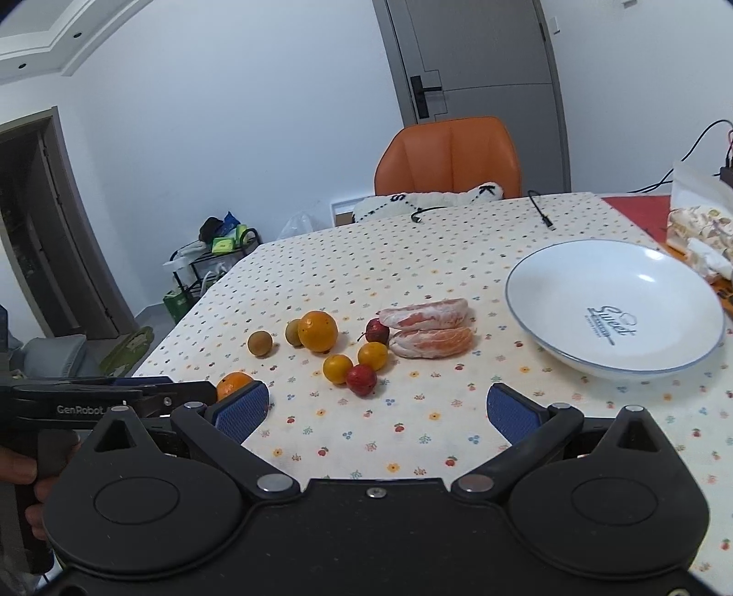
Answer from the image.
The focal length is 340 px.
Q1. Is point (476, 194) more remote from the camera than point (344, 162)? True or false?
A1. False

Q2. Out of point (358, 286) and point (175, 125), which one is the farther away?
A2. Point (175, 125)

Q3. Need depth of point (410, 84) from the camera. A rough figure will do.
A3. 1.5 m

Q4. How much distance lies between point (410, 84) and point (358, 286), point to point? A rough figure will do.
A4. 1.5 m

Q5. What's the depth of point (336, 206) in this frame? A rough figure will do.
A5. 1.9 m

Q6. Depth estimate for point (320, 183), please. A rough figure will do.
A6. 1.9 m

